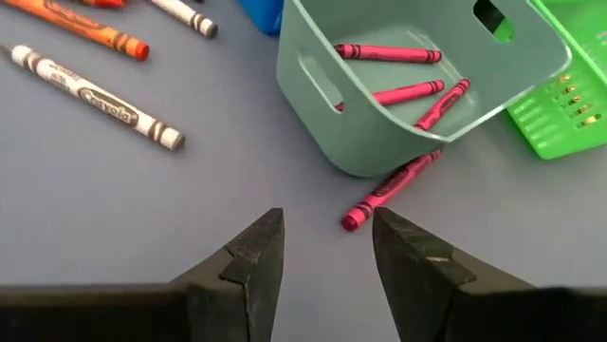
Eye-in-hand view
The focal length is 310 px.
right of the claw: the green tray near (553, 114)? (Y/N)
Y
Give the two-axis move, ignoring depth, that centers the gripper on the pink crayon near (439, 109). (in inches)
3 to the right; 1 up
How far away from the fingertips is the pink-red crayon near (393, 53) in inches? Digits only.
6
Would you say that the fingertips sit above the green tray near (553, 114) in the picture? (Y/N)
N
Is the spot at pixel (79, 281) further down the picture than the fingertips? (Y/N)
Y
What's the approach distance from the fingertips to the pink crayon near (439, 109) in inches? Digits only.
4
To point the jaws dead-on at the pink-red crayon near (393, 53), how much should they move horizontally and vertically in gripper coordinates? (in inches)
2 to the right; 2 up
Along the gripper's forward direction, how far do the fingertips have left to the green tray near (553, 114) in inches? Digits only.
4
